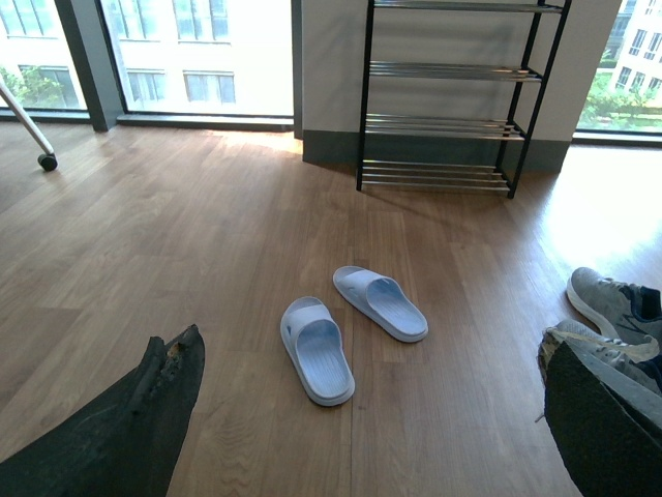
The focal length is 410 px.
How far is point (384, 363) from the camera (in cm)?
74.2
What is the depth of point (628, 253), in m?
1.04
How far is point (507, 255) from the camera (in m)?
1.03
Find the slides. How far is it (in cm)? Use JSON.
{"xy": [318, 348], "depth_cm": 72.3}
